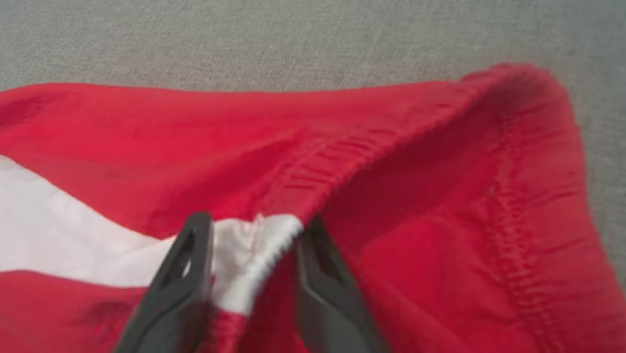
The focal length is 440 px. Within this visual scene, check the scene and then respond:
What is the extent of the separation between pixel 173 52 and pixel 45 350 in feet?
0.478

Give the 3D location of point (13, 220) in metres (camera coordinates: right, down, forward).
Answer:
(-0.117, 0.017, 0.155)

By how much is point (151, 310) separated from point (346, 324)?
0.108ft

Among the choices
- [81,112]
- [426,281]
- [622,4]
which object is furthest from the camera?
[81,112]

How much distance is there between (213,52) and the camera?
7.85 inches

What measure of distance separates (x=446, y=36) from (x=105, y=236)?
5.36 inches

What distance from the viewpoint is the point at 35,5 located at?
0.322m

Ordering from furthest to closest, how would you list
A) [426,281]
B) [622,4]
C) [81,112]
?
[81,112], [622,4], [426,281]

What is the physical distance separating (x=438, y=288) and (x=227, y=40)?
146 millimetres

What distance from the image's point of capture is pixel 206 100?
163mm

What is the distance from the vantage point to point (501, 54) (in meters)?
0.150

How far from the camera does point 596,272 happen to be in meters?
0.104

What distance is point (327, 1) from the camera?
0.193 metres

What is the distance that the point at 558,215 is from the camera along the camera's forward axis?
0.365ft

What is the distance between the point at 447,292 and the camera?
110 millimetres

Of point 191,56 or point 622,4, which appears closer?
point 622,4

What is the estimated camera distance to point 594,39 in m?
0.144

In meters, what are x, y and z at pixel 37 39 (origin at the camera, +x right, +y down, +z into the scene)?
(-0.192, -0.096, 0.281)

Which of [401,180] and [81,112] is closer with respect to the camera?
[401,180]

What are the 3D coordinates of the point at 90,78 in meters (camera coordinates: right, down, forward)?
(-0.122, -0.054, 0.226)

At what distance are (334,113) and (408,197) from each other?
3.9 centimetres

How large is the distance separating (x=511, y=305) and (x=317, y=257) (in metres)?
0.049

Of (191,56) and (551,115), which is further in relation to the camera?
(191,56)
